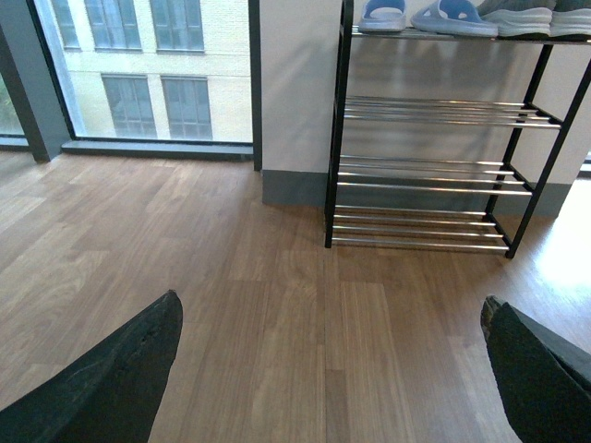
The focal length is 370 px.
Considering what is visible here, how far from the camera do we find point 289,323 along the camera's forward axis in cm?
77.2

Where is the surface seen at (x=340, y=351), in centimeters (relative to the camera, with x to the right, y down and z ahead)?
(8.8, 24.3, 71.5)

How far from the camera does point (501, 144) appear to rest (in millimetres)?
1065

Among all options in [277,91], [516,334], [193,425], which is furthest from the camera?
[277,91]

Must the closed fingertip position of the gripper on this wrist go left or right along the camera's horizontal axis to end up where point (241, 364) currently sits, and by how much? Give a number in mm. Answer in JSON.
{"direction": "left", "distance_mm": 109}

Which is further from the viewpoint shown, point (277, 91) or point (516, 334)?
point (277, 91)

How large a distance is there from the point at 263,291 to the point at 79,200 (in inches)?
31.11

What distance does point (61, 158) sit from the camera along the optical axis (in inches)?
61.64

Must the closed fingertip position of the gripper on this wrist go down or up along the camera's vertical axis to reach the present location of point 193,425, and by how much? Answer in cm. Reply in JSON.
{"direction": "down", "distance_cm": 30.0}

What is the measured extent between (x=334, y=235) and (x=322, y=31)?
0.539 meters

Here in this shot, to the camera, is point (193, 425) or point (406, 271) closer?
point (193, 425)

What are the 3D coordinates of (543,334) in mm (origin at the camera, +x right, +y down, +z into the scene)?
(55, 24, 80)

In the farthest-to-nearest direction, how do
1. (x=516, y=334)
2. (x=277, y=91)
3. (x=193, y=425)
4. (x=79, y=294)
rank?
(x=277, y=91) > (x=79, y=294) > (x=193, y=425) > (x=516, y=334)

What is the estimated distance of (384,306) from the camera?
2.674 ft

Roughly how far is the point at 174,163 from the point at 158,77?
1.174 ft

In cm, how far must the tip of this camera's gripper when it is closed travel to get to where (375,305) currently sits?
75.2

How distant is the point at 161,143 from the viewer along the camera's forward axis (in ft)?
5.375

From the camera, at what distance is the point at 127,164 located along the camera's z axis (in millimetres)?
1506

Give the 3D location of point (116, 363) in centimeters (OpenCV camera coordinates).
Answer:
(-3.5, 2.7, 7.1)

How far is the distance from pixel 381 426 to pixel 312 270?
1.323ft

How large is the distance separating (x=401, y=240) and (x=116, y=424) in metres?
1.023

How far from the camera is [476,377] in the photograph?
0.668 metres

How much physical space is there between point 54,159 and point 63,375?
1.810 m

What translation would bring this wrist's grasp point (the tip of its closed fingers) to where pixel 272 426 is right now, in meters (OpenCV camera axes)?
(-0.045, 0.303, 0.490)

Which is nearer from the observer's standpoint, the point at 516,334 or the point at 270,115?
the point at 516,334

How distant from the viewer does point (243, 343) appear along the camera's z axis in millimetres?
727

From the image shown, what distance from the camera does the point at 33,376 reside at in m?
0.654
